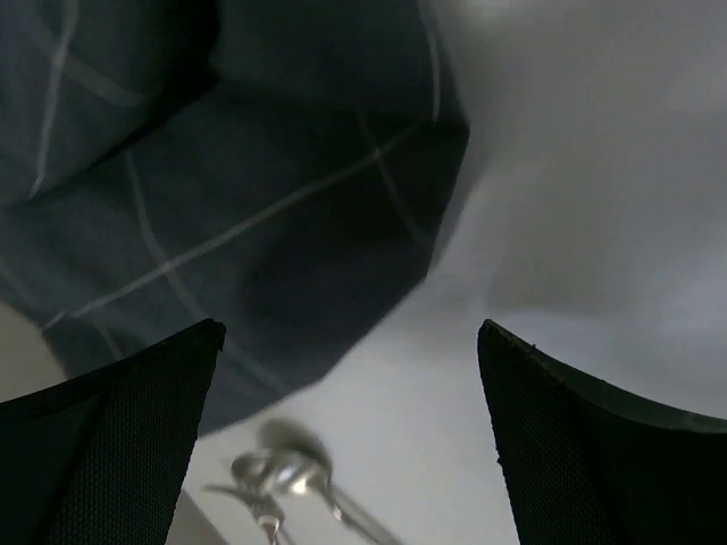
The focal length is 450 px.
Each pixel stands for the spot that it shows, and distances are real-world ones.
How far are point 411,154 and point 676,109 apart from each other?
2.57 inches

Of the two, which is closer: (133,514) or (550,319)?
(133,514)

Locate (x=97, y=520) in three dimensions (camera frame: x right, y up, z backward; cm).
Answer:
(-5.1, -4.6, -8.4)

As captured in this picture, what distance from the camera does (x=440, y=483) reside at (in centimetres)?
20.5

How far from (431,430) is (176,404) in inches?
4.43

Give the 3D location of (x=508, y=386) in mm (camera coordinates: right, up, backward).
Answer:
(39, -29, -119)

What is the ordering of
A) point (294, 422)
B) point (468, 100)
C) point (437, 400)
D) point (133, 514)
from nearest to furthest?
point (133, 514), point (468, 100), point (437, 400), point (294, 422)

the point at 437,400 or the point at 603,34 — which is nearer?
the point at 603,34

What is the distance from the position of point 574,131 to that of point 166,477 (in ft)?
0.457

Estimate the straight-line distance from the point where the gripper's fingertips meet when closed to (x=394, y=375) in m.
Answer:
0.048

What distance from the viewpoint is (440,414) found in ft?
0.608

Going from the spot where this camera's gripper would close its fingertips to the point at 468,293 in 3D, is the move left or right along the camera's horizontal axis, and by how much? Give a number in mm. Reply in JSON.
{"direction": "right", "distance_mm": 42}

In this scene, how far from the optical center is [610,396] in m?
0.084

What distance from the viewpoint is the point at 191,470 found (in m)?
0.309

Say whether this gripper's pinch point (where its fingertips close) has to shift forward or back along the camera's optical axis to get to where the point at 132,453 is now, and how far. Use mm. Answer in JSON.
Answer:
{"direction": "back", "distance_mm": 53}

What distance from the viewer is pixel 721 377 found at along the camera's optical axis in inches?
5.13

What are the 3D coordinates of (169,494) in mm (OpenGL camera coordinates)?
(-50, -56, -114)

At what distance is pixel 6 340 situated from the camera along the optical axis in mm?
324

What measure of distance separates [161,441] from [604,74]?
0.142 meters

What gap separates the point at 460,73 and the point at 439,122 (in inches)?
0.59

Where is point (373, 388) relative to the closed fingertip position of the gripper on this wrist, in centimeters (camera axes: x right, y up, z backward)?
(1.0, -3.2, -4.6)

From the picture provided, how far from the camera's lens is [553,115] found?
118 millimetres

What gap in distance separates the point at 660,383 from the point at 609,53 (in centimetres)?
9.9

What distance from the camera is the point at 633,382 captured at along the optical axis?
0.143 metres

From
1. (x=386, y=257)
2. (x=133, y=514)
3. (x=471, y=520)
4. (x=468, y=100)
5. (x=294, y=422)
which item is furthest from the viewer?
(x=294, y=422)

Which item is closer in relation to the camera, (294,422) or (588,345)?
(588,345)

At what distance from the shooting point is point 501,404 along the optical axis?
125 mm
